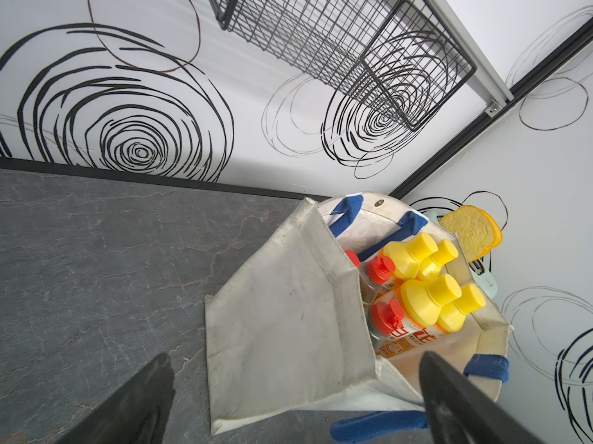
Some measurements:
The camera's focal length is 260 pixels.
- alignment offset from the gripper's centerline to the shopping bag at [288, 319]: 0.2 inches to the left, 4.4 inches down.
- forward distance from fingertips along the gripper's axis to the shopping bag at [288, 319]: 4.7 inches.
